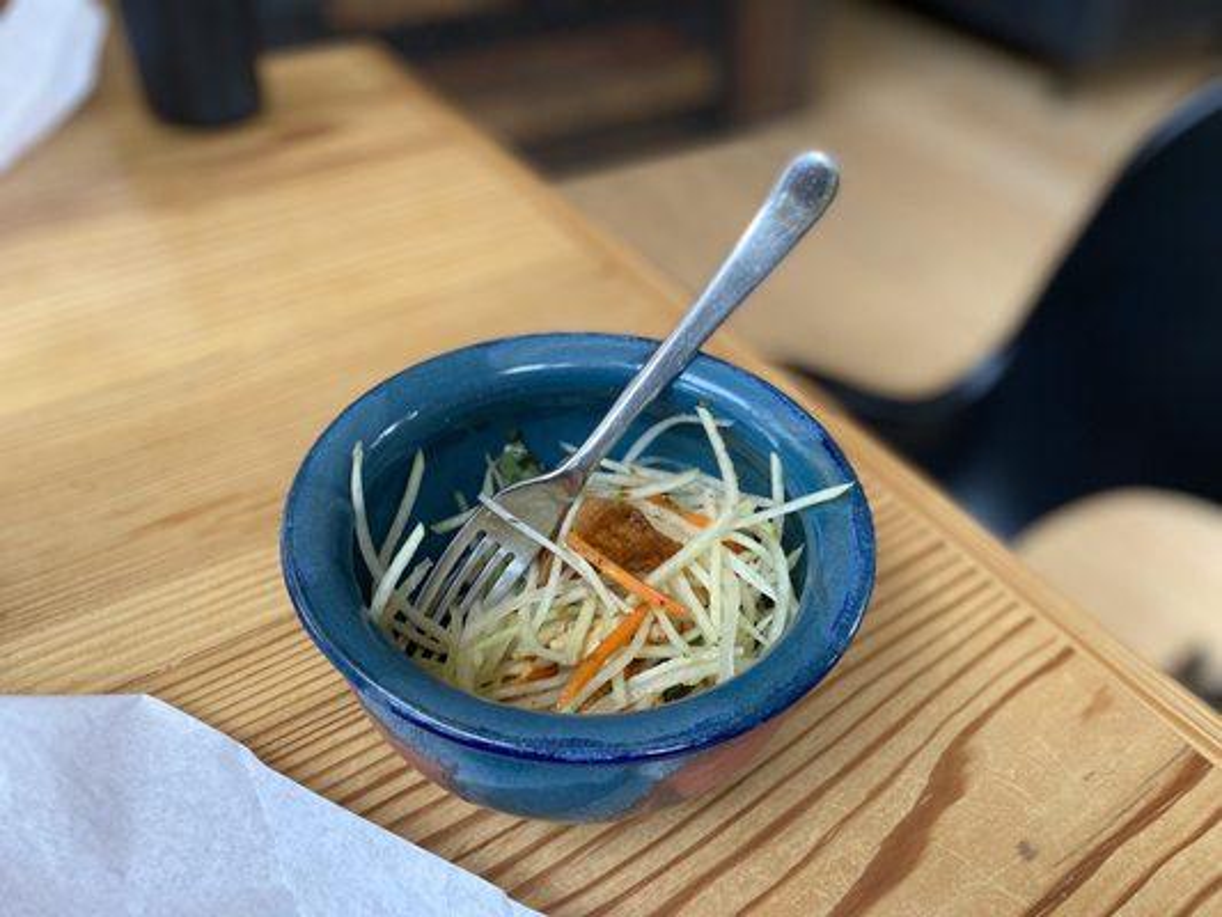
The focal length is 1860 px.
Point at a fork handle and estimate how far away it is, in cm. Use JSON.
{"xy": [718, 299], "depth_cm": 51.3}
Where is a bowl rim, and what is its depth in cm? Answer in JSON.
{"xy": [615, 727], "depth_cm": 41.4}
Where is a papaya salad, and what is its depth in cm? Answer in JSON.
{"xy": [604, 583], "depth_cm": 49.1}
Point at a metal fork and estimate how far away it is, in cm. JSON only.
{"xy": [560, 487], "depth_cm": 50.4}
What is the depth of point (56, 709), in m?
0.47
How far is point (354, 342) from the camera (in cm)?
62.3
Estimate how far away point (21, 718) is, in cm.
46.8
